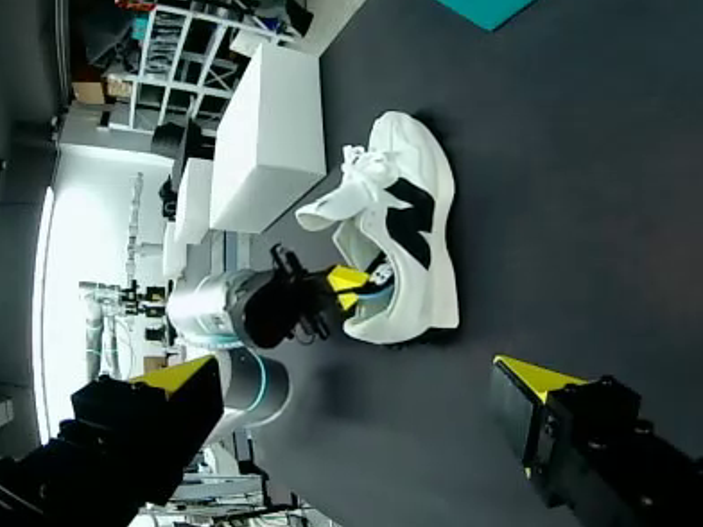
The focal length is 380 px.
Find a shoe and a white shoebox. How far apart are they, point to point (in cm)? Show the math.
Shoe: at (391, 201), depth ≈ 40.2 cm
White shoebox: at (268, 147), depth ≈ 64.5 cm
Gap across the image ≈ 22.4 cm
Depth gap = 64.5 - 40.2 = 24.3 cm
Total distance = √(gap across the image² + depth gap²) = √(22.4² + 24.3²) = 33.0 cm
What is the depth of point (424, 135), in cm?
44.7
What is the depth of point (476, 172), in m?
0.404
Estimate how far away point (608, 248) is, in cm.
26.6
